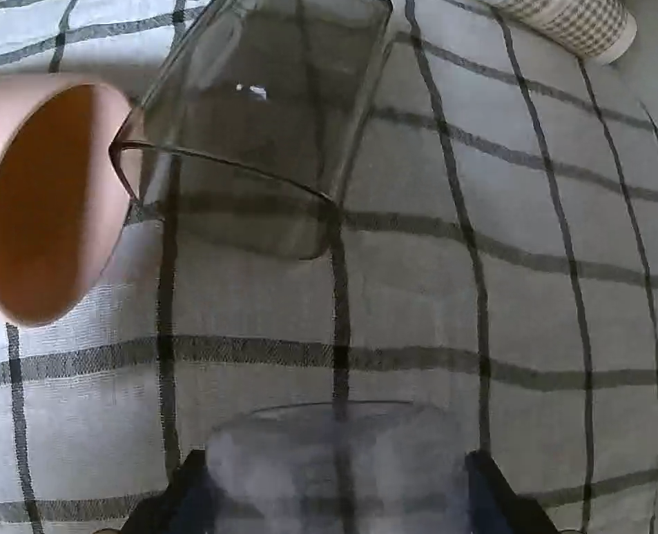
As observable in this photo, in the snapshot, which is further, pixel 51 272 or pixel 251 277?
pixel 251 277

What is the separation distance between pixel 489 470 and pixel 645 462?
5.66 inches

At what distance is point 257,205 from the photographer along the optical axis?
14.9cm

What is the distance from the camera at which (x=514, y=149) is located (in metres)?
0.181

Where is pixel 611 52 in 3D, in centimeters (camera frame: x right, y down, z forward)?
(16.3, -13.9, 19.0)

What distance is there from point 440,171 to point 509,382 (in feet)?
0.293

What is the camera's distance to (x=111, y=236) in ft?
0.441

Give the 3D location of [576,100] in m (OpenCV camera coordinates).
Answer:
(0.140, -0.104, 0.204)

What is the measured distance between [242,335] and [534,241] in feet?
0.417

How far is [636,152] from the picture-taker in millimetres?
205

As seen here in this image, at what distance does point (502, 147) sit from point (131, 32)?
0.588 feet

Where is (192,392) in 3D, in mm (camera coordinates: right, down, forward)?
(-45, 40, 130)

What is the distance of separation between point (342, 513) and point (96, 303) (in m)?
0.106

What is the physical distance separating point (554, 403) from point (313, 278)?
112 millimetres

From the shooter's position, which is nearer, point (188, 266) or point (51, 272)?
point (51, 272)

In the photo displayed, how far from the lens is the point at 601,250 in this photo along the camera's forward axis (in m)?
0.178

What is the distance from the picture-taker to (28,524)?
104 millimetres

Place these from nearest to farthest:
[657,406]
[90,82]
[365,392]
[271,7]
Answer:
[90,82], [271,7], [365,392], [657,406]

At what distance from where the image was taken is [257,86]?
4.13 inches

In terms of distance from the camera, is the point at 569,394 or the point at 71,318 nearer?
the point at 71,318

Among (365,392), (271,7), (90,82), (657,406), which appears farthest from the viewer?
(657,406)

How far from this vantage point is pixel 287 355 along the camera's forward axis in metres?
0.138

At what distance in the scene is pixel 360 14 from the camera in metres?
0.121
